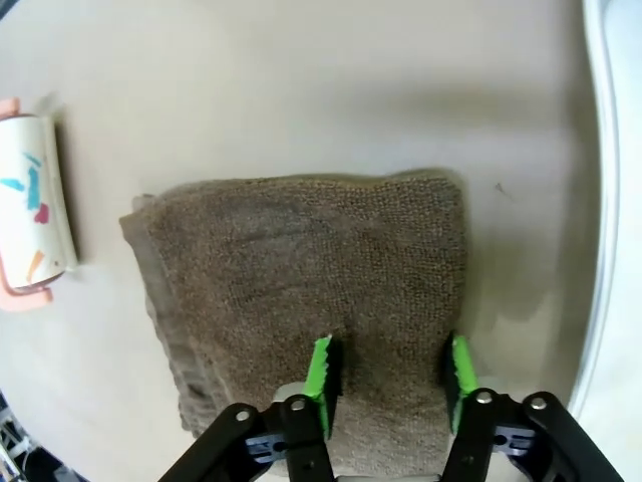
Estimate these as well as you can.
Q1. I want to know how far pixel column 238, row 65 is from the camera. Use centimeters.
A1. 14.3 centimeters

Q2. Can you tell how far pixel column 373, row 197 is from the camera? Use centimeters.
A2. 13.0 centimeters

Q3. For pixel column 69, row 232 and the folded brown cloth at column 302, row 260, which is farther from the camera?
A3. pixel column 69, row 232

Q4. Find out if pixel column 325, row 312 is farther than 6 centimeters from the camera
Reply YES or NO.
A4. YES

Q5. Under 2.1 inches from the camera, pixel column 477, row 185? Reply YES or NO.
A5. NO

